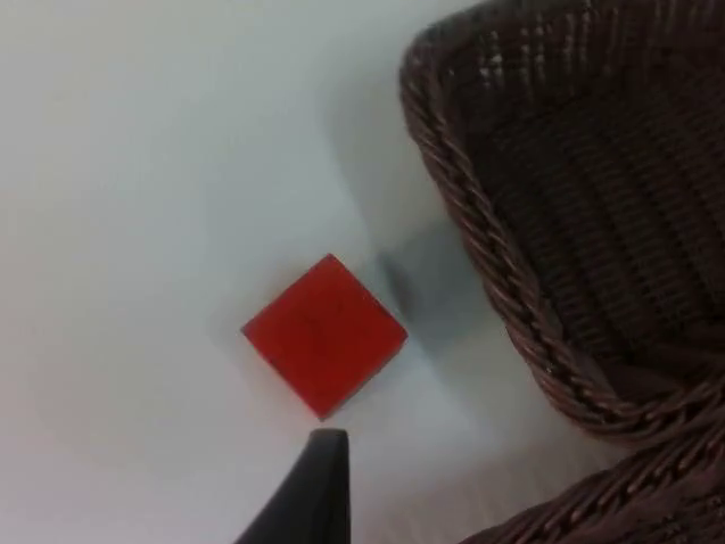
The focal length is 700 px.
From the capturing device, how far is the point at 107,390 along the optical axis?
315mm

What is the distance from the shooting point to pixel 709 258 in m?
0.327

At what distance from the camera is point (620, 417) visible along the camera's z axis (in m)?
0.251

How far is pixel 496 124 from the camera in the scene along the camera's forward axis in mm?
344

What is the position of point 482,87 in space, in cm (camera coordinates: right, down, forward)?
(5.5, -8.5, 32.5)

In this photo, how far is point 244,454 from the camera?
1.014 feet

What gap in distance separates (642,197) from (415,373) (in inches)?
5.42

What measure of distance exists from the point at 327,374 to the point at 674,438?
0.133m

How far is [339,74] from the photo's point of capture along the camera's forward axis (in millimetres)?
367

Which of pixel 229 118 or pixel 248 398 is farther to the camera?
pixel 229 118

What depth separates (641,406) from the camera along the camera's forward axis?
0.252 meters

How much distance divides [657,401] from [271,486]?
16.3cm

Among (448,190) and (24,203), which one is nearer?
(448,190)

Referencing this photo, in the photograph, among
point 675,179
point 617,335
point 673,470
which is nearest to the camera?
point 673,470

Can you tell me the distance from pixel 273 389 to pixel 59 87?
0.624 ft

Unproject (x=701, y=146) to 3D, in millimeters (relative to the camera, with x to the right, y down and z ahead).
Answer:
(166, -62, 346)

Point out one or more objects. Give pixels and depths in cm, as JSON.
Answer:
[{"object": "red cube", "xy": [326, 334], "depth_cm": 28.0}]

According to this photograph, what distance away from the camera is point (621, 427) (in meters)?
0.250
